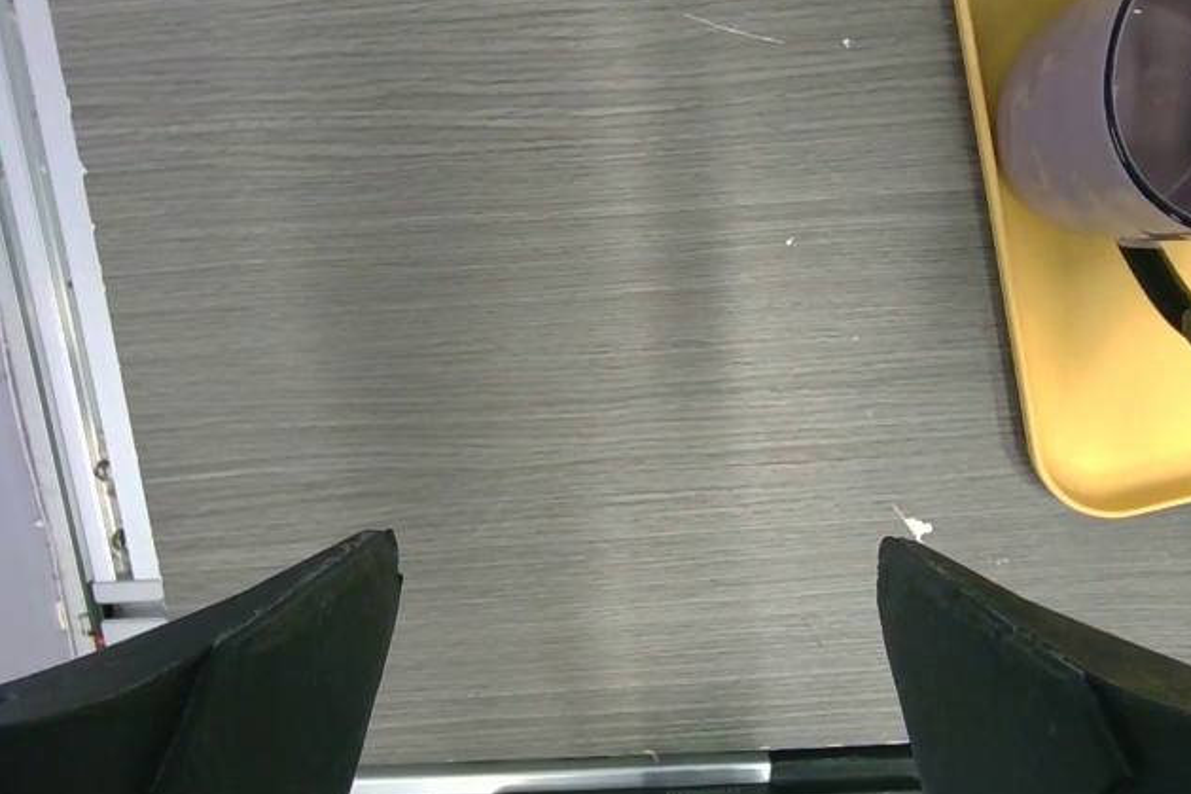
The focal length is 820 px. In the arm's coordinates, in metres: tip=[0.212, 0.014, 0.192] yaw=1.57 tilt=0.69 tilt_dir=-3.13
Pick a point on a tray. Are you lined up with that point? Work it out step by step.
Tray: pixel (1148, 442)
Where the gripper would land if lowered vertically: (648, 410)
Gap right in the picture ≈ 0.200 m
Gap up in the picture ≈ -0.012 m
Picture right, in the arm's axes = (cos(yaw), sin(yaw)) = (cos(1.57), sin(1.57)) = (0.001, 1.000)
Picture up, in the arm's axes = (-sin(yaw), cos(yaw)) = (-1.000, 0.001)
Move = gap right * picture right + gap up * picture up = 0.200 * (0.001, 1.000) + (-0.012) * (-1.000, 0.001) = (0.012, 0.200) m
Goal = tip + move = (0.212, 0.014) + (0.012, 0.200) = (0.224, 0.214) m
Length of the move = sqrt(0.012^2 + 0.200^2) = 0.200 m
Lined up (within 0.02 m)? 0.200 >= 0.02, so no
